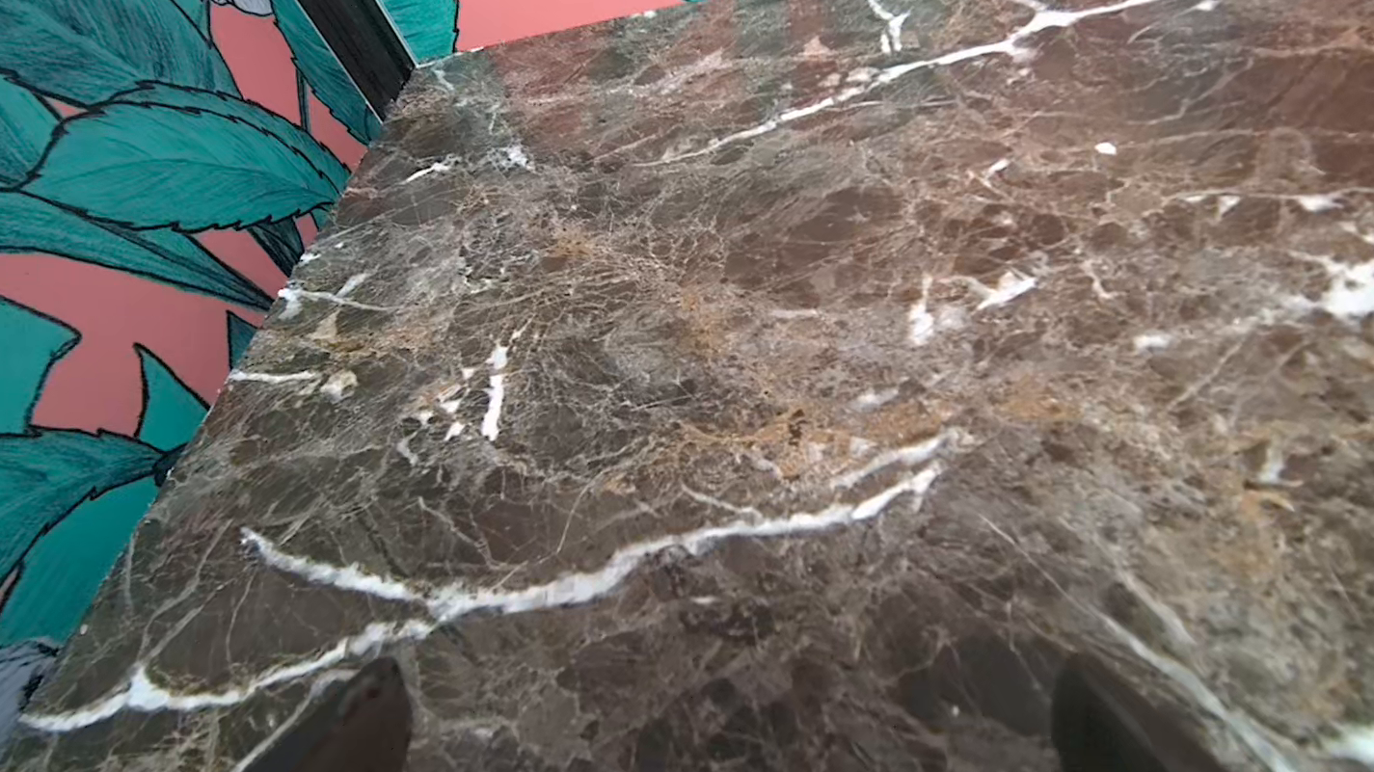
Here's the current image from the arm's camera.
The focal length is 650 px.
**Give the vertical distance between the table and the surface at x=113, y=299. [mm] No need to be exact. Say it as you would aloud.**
twenty millimetres

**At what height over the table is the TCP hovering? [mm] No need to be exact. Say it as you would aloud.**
sixty-seven millimetres

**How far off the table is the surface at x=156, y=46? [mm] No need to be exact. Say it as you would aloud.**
seventy-two millimetres

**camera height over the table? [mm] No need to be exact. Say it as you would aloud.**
one hundred sixty-nine millimetres

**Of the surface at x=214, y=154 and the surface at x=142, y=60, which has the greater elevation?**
the surface at x=142, y=60

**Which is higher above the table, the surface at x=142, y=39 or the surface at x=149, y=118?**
the surface at x=142, y=39

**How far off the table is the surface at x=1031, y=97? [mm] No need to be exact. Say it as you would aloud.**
zero millimetres

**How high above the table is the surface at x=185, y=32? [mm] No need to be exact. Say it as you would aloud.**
sixty-nine millimetres

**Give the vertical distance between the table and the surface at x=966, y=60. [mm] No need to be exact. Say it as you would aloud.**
zero millimetres

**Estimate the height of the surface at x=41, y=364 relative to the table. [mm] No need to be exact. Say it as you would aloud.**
twenty-six millimetres

